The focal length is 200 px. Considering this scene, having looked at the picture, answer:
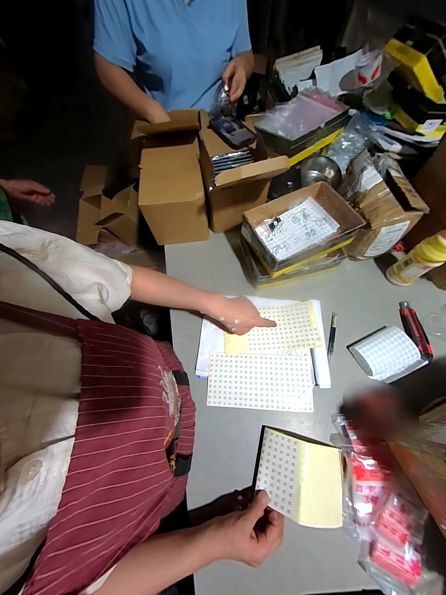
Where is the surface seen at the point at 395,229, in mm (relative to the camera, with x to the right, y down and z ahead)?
(433, -170, 514)

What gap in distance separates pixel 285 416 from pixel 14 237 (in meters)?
0.543

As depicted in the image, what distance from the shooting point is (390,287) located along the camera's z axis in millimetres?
574

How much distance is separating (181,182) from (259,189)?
0.212 metres

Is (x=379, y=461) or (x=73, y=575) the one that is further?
(x=379, y=461)

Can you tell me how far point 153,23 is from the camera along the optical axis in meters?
0.559

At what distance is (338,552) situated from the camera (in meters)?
0.377

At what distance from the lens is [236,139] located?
0.603m

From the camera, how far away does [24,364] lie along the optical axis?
17.2 cm

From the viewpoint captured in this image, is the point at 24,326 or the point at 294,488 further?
the point at 294,488

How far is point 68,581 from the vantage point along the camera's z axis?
0.165 metres

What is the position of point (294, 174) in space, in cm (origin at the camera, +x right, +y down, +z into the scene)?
(24.2, -41.3, 68.8)

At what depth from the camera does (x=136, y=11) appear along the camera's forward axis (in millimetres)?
542

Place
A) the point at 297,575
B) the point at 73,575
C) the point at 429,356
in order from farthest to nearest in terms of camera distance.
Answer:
the point at 429,356
the point at 297,575
the point at 73,575

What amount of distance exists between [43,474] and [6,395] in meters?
0.065

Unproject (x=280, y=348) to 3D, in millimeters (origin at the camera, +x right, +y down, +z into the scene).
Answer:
(146, 129, 520)

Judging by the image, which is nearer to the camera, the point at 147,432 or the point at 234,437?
the point at 147,432

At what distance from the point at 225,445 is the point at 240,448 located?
0.110ft

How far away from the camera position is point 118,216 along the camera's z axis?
2.703 feet

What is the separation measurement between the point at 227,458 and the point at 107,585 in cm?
24.0

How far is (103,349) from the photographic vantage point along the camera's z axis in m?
0.232

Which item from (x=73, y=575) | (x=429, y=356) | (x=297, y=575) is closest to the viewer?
(x=73, y=575)

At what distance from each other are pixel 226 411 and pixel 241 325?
8.09 inches
